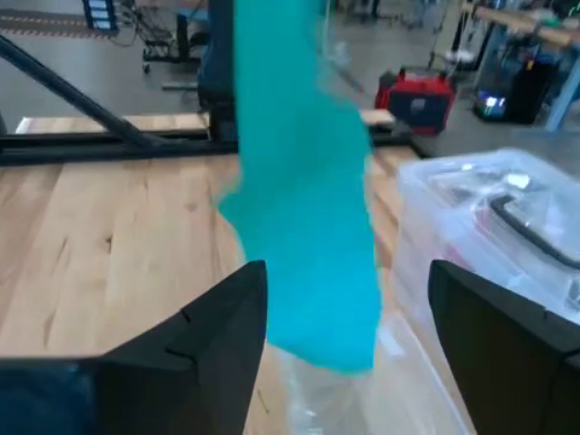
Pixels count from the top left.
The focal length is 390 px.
Q: what is distance of point (121, 45) to the camera
Round it. Reply in plain English.
A: I'd say 3.77 metres.
Q: Guess how far point (489, 295) is from the lens. Round it. Reply in plain English.
A: Around 0.08 metres.
Q: Is point (17, 295) at a shallower depth than point (506, 330)?
A: no
